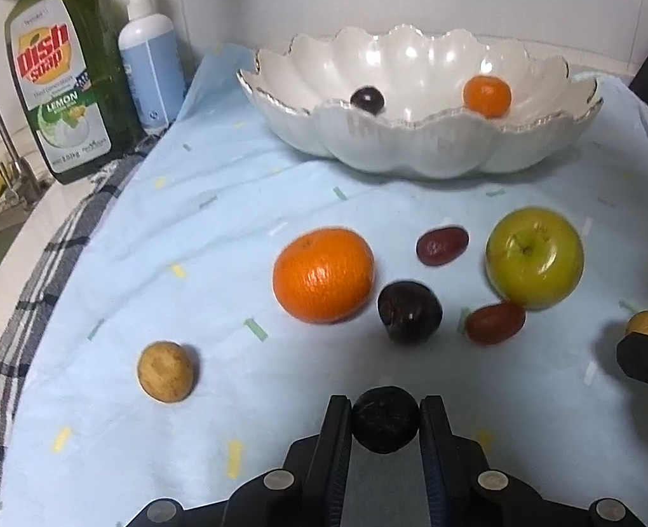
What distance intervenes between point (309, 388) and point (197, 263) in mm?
104

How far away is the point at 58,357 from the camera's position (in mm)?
178

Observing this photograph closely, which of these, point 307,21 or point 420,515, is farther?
point 307,21

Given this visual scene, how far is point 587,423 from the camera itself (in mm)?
122

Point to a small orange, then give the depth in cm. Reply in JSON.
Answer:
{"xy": [487, 95], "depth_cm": 29.9}

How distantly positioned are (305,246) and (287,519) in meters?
0.12

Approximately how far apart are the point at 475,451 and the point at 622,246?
194 mm

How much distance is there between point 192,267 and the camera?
0.21m

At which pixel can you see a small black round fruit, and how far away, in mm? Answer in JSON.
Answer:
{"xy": [385, 419], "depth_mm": 106}

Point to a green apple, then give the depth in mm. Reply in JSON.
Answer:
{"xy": [534, 257], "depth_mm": 150}

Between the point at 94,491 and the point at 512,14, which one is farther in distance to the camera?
the point at 512,14

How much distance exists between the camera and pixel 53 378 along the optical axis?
168 mm

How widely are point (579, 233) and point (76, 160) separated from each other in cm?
44.6

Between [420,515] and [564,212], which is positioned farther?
[564,212]

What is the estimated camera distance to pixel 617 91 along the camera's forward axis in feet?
1.14

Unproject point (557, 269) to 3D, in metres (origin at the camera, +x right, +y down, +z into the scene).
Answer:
(0.099, 0.001, 0.146)

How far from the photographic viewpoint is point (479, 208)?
228mm

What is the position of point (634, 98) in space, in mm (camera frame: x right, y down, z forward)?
(365, -221, 334)

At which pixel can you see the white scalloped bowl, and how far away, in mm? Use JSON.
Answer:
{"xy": [422, 142], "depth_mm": 198}

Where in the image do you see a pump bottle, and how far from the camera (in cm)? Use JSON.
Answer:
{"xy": [152, 59], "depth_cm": 32.2}

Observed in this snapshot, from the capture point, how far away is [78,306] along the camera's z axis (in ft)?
0.67

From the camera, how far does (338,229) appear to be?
176 millimetres

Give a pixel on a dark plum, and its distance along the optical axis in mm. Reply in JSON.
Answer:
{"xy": [409, 313], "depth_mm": 156}
